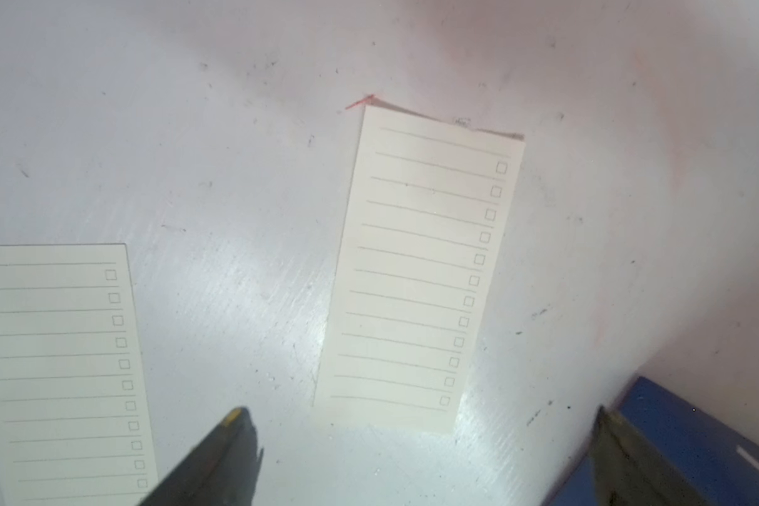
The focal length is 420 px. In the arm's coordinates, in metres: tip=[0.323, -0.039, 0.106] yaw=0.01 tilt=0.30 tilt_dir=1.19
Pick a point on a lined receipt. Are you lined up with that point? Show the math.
Lined receipt: at (47, 299)
Going straight down, the gripper lands at: (393, 271)
Offset right in the image ≈ -0.149 m
Offset up in the image ≈ -0.007 m
Image right, in the arm's axes = (cos(yaw), sin(yaw)) = (cos(0.01), sin(0.01)) = (1.000, 0.010)
Image up, in the arm's axes = (-sin(yaw), cos(yaw)) = (-0.010, 1.000)
Move = offset right · image right + offset up · image up = -0.149 · (1.000, 0.010) + (-0.007) · (-0.010, 1.000) = (-0.149, -0.008) m
Target = tip + move = (0.323, -0.039) + (-0.149, -0.008) = (0.174, -0.047) m
Distance to move = √((-0.149)² + (-0.008)²) = 0.149 m
Lined up (within 0.02 m)? 0.149 ≥ 0.02, so no
